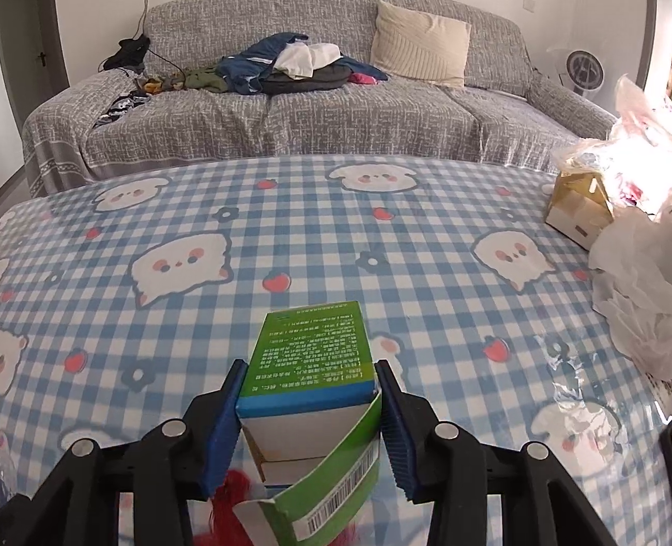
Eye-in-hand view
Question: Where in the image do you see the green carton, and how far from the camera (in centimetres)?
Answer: 311,351, 12 cm

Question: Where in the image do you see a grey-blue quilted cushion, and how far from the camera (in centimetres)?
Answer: No grey-blue quilted cushion in this image.

